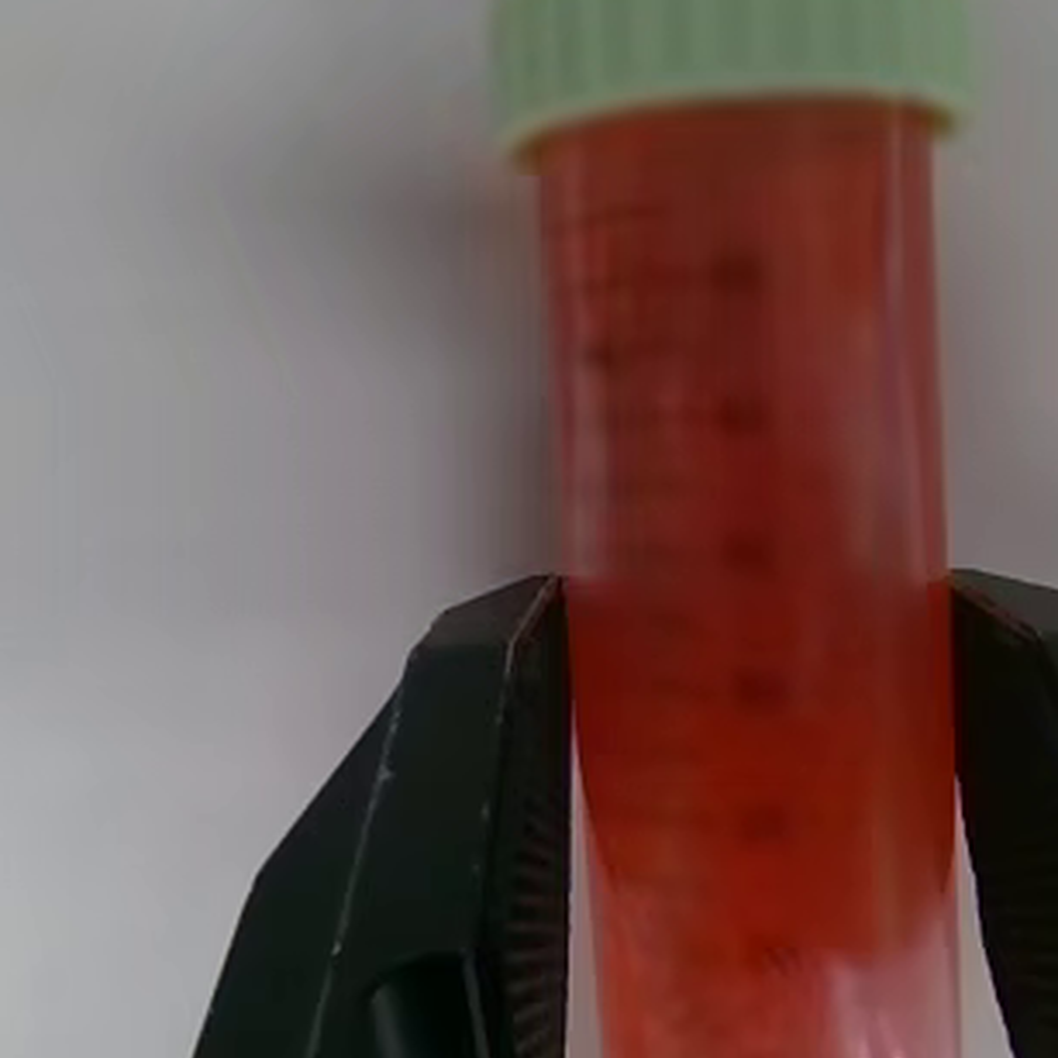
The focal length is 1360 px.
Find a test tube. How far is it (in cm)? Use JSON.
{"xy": [732, 80], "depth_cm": 8.2}
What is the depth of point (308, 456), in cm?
11.3
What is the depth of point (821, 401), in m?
0.09
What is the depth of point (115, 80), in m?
0.11
